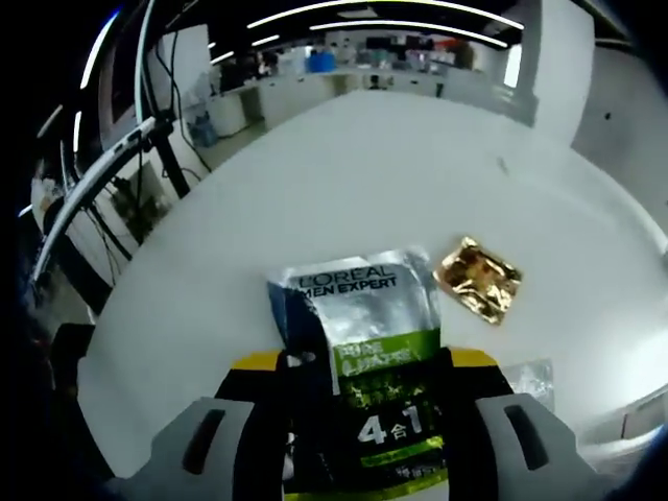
Estimate how far from the lens the white table @ (344, 177) is. Report lengths in centimetres. -> 24.0
Estimate how far from the lens the crinkled gold foil packet @ (478, 278) is. Report lengths in centimetres. -> 15.0
Estimate how far from the lens pixel (415, 177) is. Report lengths in centimetres. -> 23.8
Estimate how far from the lens pixel (336, 276) is. Report lengths in centimetres. -> 15.6
Estimate how far from the lens pixel (403, 442) is. Report lengths in centimetres. -> 8.5
